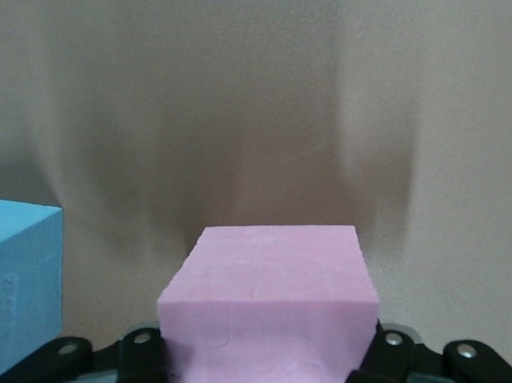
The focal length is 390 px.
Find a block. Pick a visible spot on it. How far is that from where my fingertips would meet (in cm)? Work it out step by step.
Where the fingertips would meet: pixel (277, 316), depth ≈ 16.4 cm
Block: pixel (269, 309), depth ≈ 10.8 cm
Forward = object depth − fingertip depth = 10.8 − 16.4 = -5.6 cm
Right of the fingertips ≈ 0.1 cm
Down from the fingertips ≈ -2.3 cm
Straight-line distance = √(forward² + right² + down²) = √((-5.6)² + 0.1² + (-2.3)²) = 6.1 cm
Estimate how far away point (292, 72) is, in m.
0.151
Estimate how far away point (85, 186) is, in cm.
16.0
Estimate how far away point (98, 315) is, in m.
0.172
